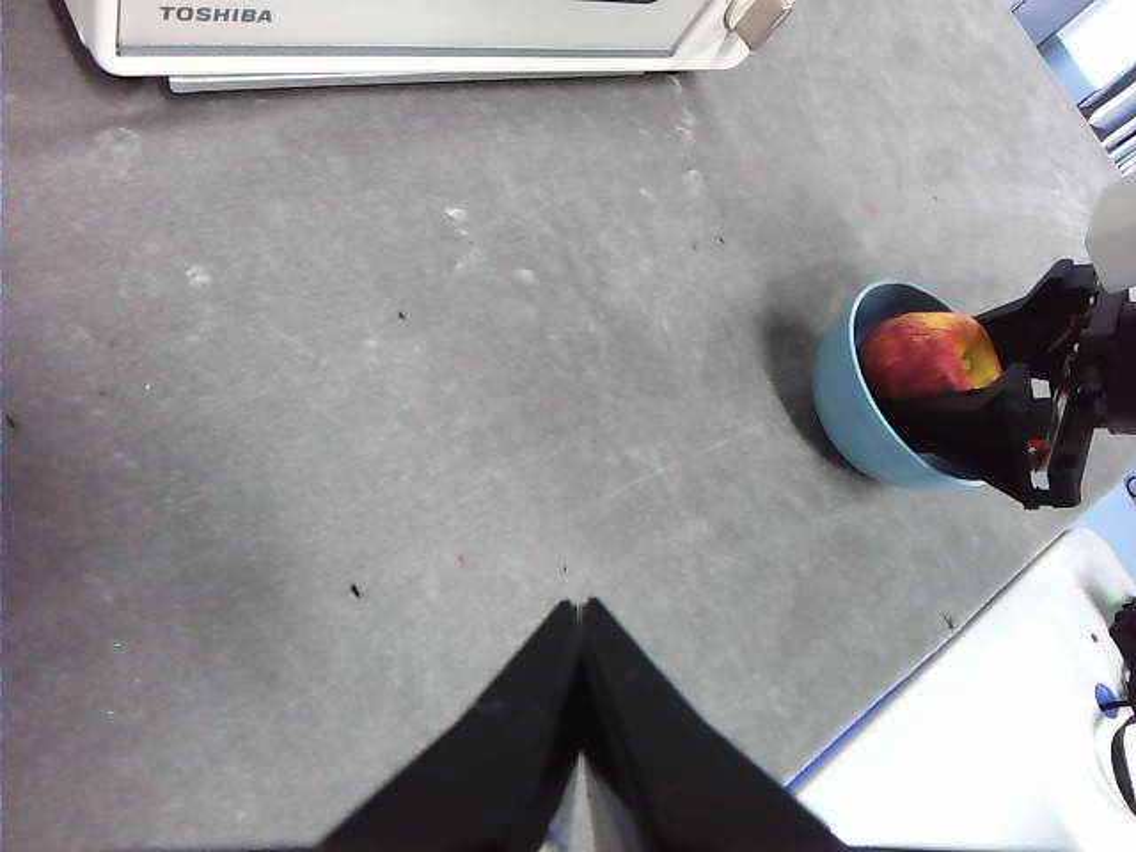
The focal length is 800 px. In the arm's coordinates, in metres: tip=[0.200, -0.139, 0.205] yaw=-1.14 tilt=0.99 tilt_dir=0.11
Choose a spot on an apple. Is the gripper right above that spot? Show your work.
Apple: pixel (923, 352)
Going straight down, the gripper lands at: (340, 793)
Offset right in the picture: about 0.245 m
Offset up in the picture: about 0.207 m
Picture right, in the arm's axes = (cos(yaw), sin(yaw)) = (cos(-1.14), sin(-1.14)) = (0.418, -0.909)
Picture up, in the arm's axes = (-sin(yaw), cos(yaw)) = (0.909, 0.418)
Move = offset right * picture right + offset up * picture up = 0.245 * (0.418, -0.909) + 0.207 * (0.909, 0.418) = (0.291, -0.136) m
New position = tip + move = (0.200, -0.139) + (0.291, -0.136) = (0.491, -0.275) m
Distance to move = sqrt(0.291^2 + (-0.136)^2) = 0.321 m
Lined up (within 0.02 m)? 0.321 >= 0.02, so no
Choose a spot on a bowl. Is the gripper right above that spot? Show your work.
Bowl: pixel (844, 400)
Going straight down, the gripper lands at: (340, 793)
Offset right in the picture: about 0.216 m
Offset up in the picture: about 0.189 m
Picture right, in the arm's axes = (cos(yaw), sin(yaw)) = (cos(-1.14), sin(-1.14)) = (0.418, -0.909)
Picture up, in the arm's axes = (-sin(yaw), cos(yaw)) = (0.909, 0.418)
Move = offset right * picture right + offset up * picture up = 0.216 * (0.418, -0.909) + 0.189 * (0.909, 0.418) = (0.262, -0.117) m
New position = tip + move = (0.200, -0.139) + (0.262, -0.117) = (0.462, -0.256) m
Distance to move = sqrt(0.262^2 + (-0.117)^2) = 0.287 m
Lined up (within 0.02 m)? 0.287 >= 0.02, so no
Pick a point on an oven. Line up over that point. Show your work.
Oven: pixel (410, 27)
Going straight down, the gripper lands at: (340, 793)
Offset right in the picture: about -0.029 m (measured in the arm's xy plane; from this camera angle, the point appears right of the landing spot)
Offset up in the picture: about 0.303 m
Picture right, in the arm's axes = (cos(yaw), sin(yaw)) = (cos(-1.14), sin(-1.14)) = (0.418, -0.909)
Picture up, in the arm's axes = (-sin(yaw), cos(yaw)) = (0.909, 0.418)
Move = offset right * picture right + offset up * picture up = -0.029 * (0.418, -0.909) + 0.303 * (0.909, 0.418) = (0.263, 0.153) m
New position = tip + move = (0.200, -0.139) + (0.263, 0.153) = (0.463, 0.014) m
Distance to move = sqrt(0.263^2 + 0.153^2) = 0.304 m
Already lined up (within 0.02 m)? 0.304 >= 0.02, so no
